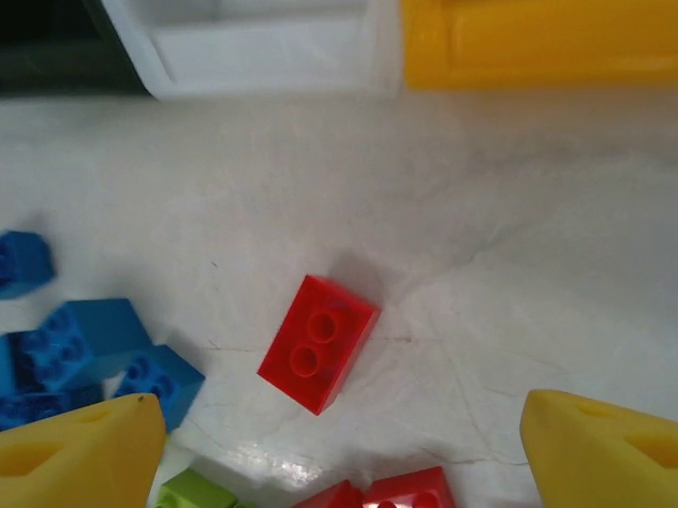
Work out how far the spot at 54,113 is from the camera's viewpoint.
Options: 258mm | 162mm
258mm
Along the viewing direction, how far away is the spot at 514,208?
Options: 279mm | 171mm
171mm
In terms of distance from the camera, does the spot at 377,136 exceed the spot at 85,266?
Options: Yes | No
No
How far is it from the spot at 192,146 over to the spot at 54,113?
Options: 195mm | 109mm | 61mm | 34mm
109mm
